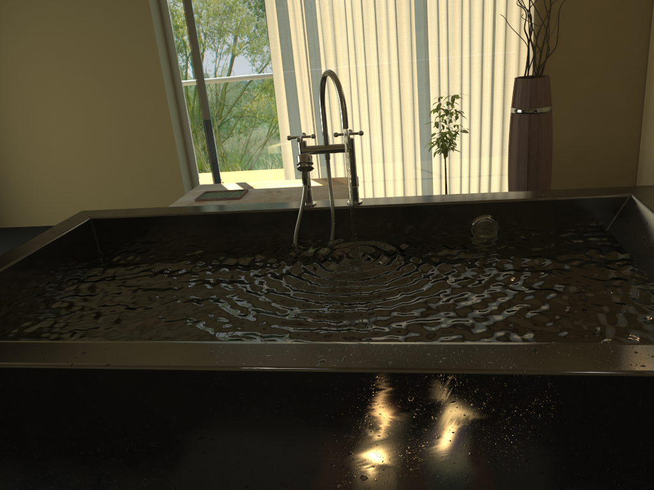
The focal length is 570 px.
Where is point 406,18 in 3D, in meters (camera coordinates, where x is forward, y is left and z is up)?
(3.72, -0.52, 1.43)

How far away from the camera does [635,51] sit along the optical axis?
11.8 ft

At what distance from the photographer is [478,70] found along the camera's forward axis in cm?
376

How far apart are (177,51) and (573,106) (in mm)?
2853

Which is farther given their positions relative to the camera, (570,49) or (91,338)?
(570,49)

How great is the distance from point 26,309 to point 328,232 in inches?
38.2

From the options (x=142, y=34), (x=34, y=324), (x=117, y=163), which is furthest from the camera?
(x=117, y=163)

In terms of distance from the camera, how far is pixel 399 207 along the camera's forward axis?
1.90 metres

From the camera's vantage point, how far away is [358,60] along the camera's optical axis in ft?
12.6

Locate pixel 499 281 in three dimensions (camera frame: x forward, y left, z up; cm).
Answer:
(155, -47, -12)

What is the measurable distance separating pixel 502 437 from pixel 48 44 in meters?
4.38

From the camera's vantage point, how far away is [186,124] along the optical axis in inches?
174

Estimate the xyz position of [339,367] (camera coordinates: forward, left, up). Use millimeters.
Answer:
(1018, -22, -236)

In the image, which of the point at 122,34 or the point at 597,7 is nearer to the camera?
the point at 597,7

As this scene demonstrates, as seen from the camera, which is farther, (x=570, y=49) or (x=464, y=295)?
(x=570, y=49)

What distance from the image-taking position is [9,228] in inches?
190

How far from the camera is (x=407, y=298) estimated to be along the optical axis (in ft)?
4.91

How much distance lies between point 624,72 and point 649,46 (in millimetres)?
198

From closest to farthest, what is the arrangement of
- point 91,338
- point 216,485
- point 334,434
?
point 334,434
point 216,485
point 91,338

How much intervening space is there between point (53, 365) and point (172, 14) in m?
3.62

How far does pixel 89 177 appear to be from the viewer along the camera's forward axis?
4551 millimetres

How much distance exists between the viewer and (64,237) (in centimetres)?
197

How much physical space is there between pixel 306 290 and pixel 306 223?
42 cm
